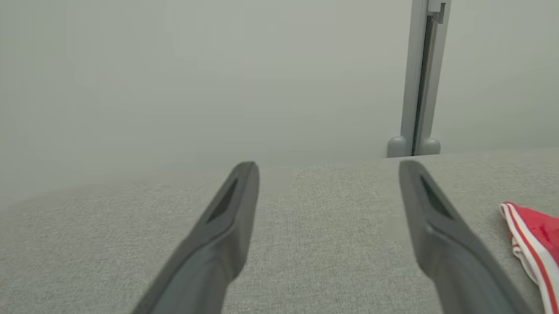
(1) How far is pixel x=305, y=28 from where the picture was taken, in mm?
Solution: 611 millimetres
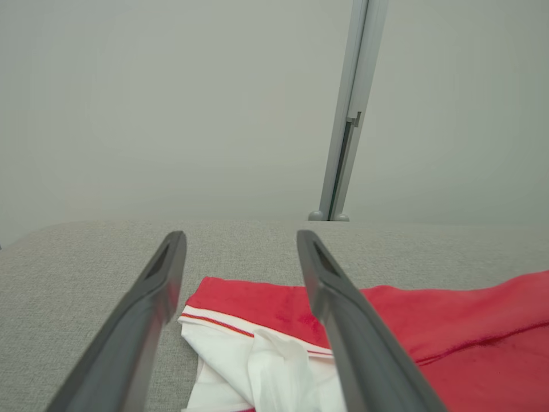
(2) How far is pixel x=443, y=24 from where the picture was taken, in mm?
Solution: 608 millimetres
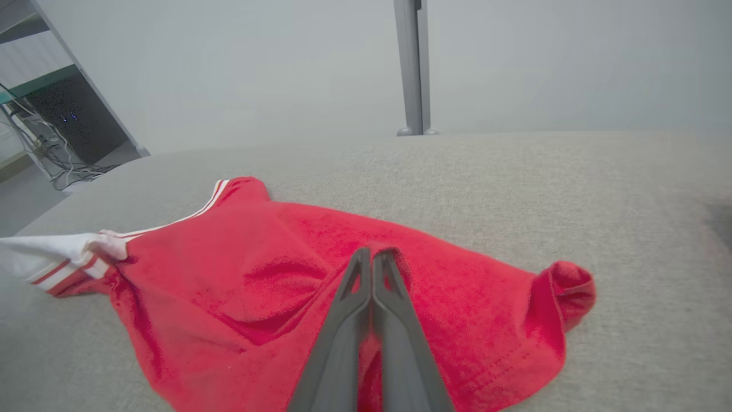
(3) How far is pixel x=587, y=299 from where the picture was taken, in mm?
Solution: 132 millimetres
